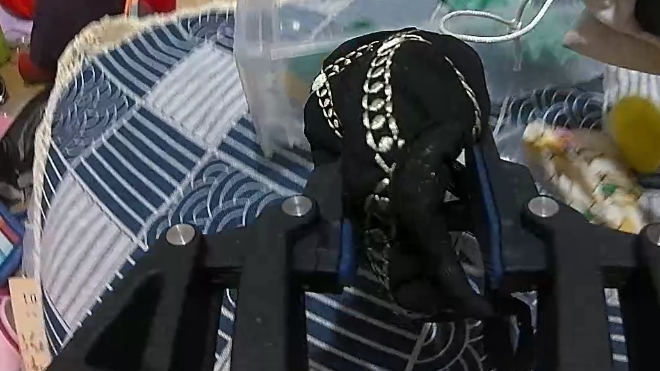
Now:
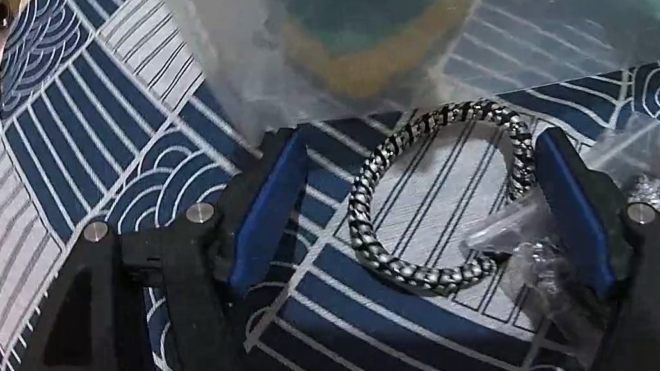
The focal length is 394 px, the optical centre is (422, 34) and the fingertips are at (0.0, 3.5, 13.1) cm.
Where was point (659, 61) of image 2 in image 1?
[535, 90]
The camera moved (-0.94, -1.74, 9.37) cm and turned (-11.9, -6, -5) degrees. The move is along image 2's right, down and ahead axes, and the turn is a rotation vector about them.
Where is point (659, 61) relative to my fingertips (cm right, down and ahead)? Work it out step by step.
In image 1: (535, 90)
Lens distortion: too large to triangulate
Depth ~ 15.9 cm
Right of the camera ~ 11.0 cm
Down from the camera ~ 1.3 cm
From the fingertips = (right, down, depth) - fingertips = (11.0, 1.3, 15.9) - (0.0, 3.5, 13.1) = (11.0, -2.2, 2.8) cm
Between the fingers? no
